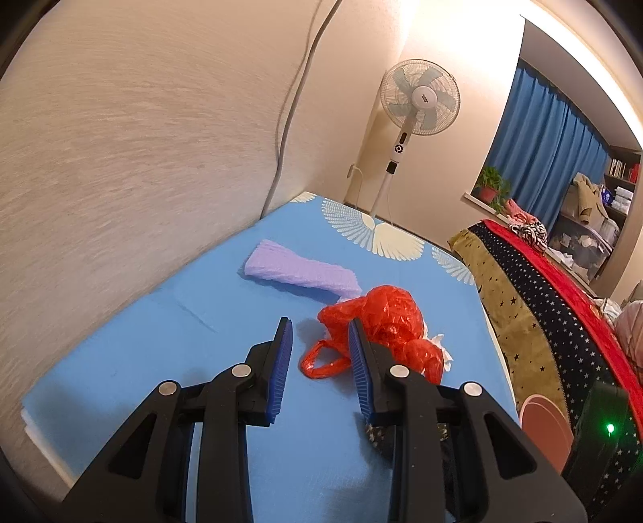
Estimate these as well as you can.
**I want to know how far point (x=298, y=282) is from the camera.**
0.304 m

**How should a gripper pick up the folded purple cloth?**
Pinch one edge gently and lift.

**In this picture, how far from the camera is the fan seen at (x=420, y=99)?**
0.967 m

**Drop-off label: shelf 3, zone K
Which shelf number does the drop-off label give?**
Shelf 3

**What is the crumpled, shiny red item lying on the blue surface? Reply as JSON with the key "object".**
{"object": "plastic bag"}

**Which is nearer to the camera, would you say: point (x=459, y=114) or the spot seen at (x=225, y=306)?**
The spot seen at (x=225, y=306)

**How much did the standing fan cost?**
The photo can't tell us what the fan cost.

